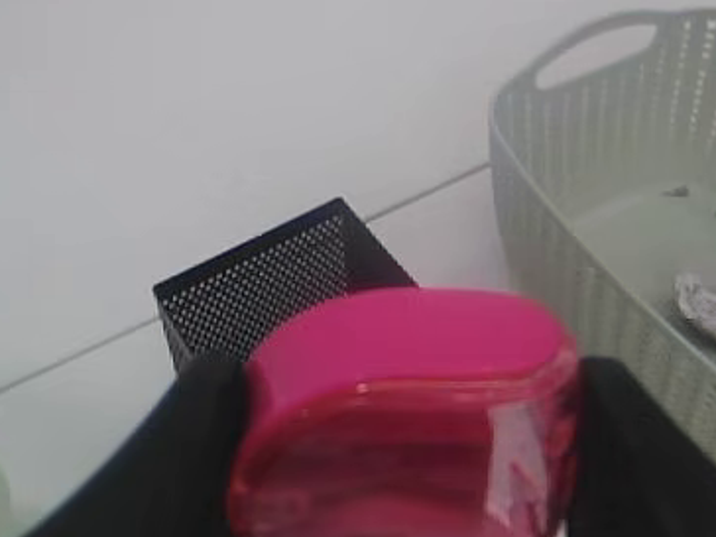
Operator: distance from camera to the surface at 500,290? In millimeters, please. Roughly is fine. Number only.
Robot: 445
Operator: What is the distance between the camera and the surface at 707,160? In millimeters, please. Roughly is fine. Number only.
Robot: 470
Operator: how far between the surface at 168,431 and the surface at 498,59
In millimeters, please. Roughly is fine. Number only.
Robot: 487
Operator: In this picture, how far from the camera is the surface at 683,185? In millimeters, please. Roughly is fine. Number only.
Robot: 476
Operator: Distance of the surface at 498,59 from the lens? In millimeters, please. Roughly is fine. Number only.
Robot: 555
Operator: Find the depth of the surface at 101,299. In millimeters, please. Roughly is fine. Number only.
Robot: 452
